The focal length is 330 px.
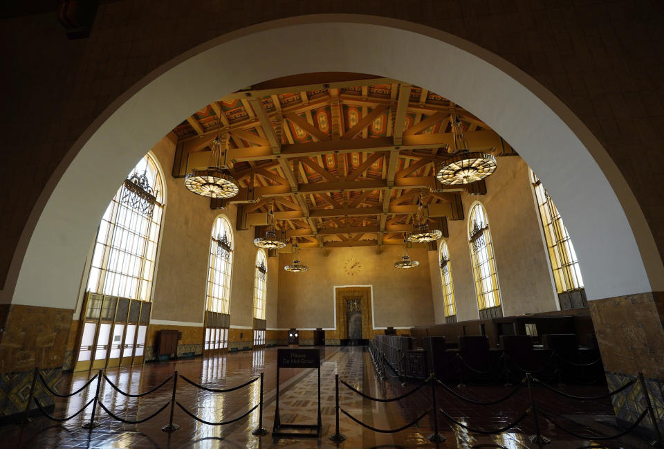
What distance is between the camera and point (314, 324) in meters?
28.1

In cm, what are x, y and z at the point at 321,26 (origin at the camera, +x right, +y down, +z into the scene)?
(-14, -252, 420)

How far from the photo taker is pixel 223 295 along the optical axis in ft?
60.6

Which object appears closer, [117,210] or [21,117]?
[21,117]

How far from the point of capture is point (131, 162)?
4.88m

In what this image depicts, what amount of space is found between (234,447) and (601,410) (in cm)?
481

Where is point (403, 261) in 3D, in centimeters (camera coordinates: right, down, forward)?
(468, 244, 2156)

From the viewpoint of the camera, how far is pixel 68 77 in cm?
471

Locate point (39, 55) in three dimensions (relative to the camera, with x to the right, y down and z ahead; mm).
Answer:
(-4390, -2546, 4953)

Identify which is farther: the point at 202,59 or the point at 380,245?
the point at 380,245

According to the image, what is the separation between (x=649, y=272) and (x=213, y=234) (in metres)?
17.0

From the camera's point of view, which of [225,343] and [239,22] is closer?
[239,22]

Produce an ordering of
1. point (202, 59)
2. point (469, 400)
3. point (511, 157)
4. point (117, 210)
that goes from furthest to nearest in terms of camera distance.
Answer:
point (511, 157) → point (117, 210) → point (202, 59) → point (469, 400)

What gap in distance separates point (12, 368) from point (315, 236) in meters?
22.3

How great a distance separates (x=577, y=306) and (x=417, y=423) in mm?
7986

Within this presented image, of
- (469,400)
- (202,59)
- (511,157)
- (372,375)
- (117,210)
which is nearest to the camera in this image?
(469,400)

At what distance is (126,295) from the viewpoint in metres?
11.2

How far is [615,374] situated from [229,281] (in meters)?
18.1

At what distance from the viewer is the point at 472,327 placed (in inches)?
438

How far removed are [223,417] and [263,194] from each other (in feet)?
41.4

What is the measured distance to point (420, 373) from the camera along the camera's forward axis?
23.5ft

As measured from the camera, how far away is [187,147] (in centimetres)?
1351

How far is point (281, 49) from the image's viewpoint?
14.7ft
